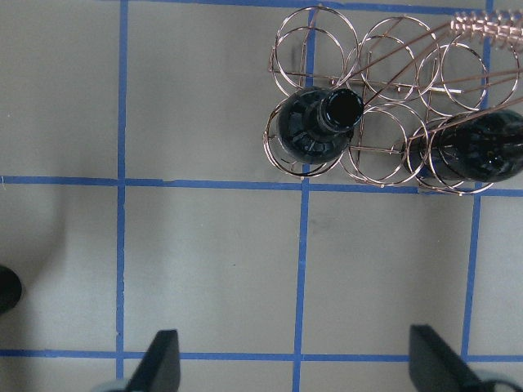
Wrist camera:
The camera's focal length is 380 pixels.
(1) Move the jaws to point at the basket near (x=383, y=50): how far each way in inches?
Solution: 5.8 inches to the right and 8.6 inches up should do it.
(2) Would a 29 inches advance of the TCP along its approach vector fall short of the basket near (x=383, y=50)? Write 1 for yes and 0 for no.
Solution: 0
